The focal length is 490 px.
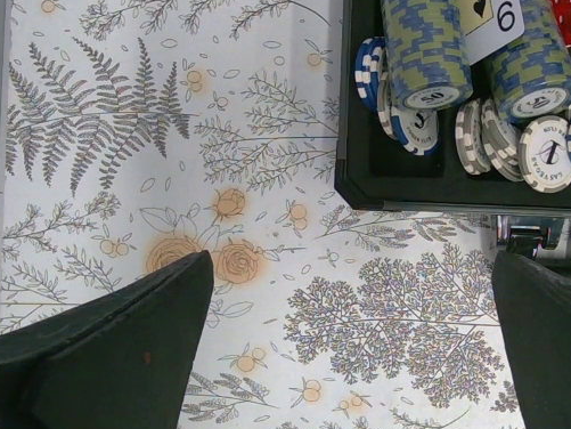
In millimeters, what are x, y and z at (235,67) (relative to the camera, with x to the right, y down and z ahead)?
(-31, -94, 320)

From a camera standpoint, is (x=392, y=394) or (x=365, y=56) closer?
(x=365, y=56)

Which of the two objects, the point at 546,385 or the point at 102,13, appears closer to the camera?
the point at 546,385

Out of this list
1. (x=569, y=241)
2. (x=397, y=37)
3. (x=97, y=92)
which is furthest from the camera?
(x=97, y=92)

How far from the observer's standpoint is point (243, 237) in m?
0.327

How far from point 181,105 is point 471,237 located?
0.672 ft

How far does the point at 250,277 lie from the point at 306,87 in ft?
0.420

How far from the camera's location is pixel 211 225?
0.330m

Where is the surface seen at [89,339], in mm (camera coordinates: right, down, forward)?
(-32, 21, 88)

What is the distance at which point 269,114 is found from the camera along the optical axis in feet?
1.044

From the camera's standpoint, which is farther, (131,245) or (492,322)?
(131,245)

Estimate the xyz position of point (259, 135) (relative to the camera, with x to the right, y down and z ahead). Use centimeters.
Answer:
(-1.6, -5.1, 32.0)

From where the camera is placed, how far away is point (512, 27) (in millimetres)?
209

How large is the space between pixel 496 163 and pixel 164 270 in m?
0.181

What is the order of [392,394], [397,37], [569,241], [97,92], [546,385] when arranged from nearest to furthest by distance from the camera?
[546,385] < [397,37] < [569,241] < [392,394] < [97,92]

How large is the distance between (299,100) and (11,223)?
0.682ft

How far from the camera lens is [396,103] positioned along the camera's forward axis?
236 mm

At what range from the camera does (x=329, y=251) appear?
0.317m

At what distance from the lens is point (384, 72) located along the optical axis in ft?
0.801

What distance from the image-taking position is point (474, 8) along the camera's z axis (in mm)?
228

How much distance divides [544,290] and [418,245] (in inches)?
8.11

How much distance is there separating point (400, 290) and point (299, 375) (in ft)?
0.288

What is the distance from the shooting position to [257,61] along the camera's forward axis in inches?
12.49
